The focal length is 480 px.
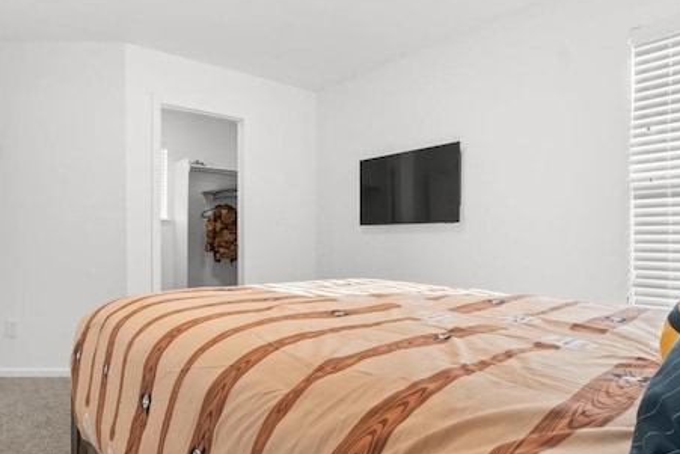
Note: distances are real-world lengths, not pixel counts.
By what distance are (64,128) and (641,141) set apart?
382cm

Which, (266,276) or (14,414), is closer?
(14,414)

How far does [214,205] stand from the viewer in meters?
5.58

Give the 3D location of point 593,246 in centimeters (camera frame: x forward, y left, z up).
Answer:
(274, -144, -12)

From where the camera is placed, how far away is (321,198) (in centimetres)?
471

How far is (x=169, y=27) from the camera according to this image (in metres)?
3.45

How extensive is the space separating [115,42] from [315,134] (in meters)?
1.91

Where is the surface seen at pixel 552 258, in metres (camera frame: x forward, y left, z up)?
(2.92, -1.29, -0.20)

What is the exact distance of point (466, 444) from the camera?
56 centimetres

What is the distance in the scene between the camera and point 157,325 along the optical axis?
1212 mm

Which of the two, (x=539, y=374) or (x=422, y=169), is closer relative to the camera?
(x=539, y=374)

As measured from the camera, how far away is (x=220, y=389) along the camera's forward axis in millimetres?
833

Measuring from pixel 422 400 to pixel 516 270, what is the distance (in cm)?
266

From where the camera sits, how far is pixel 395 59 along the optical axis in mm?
3994

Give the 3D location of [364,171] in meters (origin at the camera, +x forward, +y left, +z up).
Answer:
(4.21, -0.21, 0.48)

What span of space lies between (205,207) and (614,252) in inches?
167

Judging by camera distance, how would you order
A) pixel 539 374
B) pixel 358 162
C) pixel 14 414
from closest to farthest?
pixel 539 374, pixel 14 414, pixel 358 162

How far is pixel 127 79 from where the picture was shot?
3.68 m

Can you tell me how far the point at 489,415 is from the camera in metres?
0.59

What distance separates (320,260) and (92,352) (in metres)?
3.26

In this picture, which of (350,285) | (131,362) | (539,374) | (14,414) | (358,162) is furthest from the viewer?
(358,162)

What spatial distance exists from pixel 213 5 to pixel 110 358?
2.57 m

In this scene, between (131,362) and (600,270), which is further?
(600,270)
